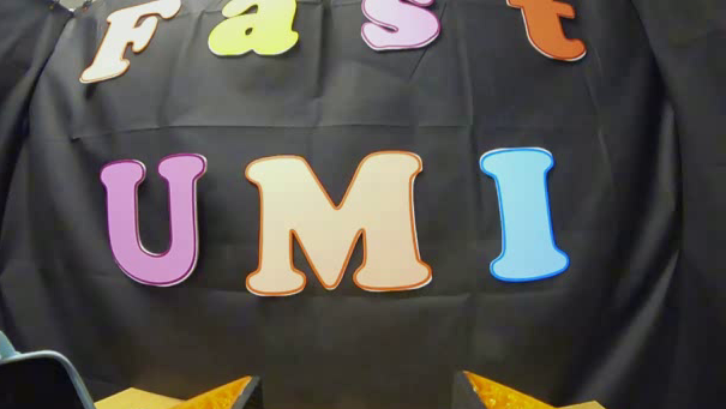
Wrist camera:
real distance point (259, 191) to point (593, 286) (millimeters) = 759
depth at point (647, 366) (millimeters) = 699
distance camera to point (390, 397) (millimeters) = 701
estimated depth of point (97, 317) (millimeters) = 742
measured distance point (390, 397) to point (647, 366) (millimeters) = 676
